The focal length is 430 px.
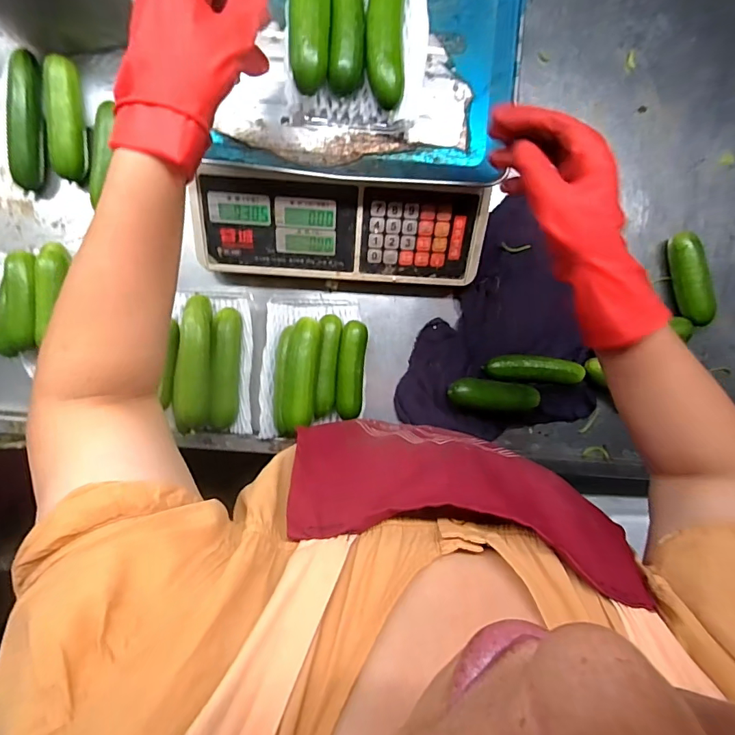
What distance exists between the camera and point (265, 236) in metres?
0.47

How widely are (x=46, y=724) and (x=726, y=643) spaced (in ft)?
0.98

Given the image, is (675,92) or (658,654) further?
(675,92)

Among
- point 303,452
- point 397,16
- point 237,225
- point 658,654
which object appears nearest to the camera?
point 658,654

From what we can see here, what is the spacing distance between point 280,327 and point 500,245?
28.4 cm

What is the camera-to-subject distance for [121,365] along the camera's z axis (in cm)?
29.8

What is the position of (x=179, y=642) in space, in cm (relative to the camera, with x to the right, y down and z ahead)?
(-7.9, 11.6, 18.2)

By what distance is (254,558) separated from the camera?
22.5 centimetres

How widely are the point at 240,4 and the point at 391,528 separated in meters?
0.35

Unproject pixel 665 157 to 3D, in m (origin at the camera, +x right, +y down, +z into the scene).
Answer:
(0.368, -0.259, 0.532)

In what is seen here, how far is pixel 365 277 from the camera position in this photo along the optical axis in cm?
49.9

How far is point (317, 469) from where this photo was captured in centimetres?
29.8

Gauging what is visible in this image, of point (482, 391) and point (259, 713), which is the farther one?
point (482, 391)

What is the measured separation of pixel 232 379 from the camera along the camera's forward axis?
19.53 inches

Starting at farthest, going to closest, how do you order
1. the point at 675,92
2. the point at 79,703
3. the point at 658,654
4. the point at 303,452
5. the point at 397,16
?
the point at 675,92 → the point at 397,16 → the point at 303,452 → the point at 658,654 → the point at 79,703

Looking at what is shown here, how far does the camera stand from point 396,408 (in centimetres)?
53.9

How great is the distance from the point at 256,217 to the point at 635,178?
469 mm

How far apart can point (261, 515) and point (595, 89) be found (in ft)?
2.03

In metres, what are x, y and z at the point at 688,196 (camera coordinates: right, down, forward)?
(0.394, -0.210, 0.528)

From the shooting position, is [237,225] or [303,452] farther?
[237,225]

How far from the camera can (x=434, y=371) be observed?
1.710 ft

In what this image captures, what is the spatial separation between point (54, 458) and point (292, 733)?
0.688 feet

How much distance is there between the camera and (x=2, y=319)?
46.2 cm
